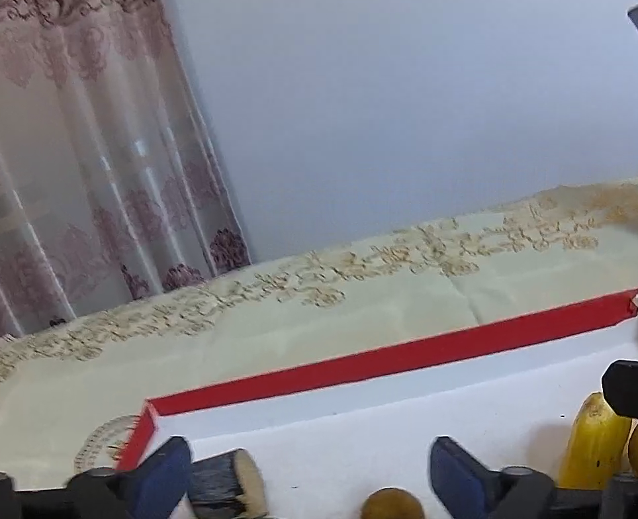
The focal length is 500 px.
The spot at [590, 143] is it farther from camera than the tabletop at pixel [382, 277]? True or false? true
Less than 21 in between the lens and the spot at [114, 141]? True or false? false
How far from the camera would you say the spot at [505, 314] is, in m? 0.333
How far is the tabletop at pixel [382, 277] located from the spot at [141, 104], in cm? 90.5
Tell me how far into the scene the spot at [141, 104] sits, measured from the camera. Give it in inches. 43.3
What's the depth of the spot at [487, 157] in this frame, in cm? 101.4
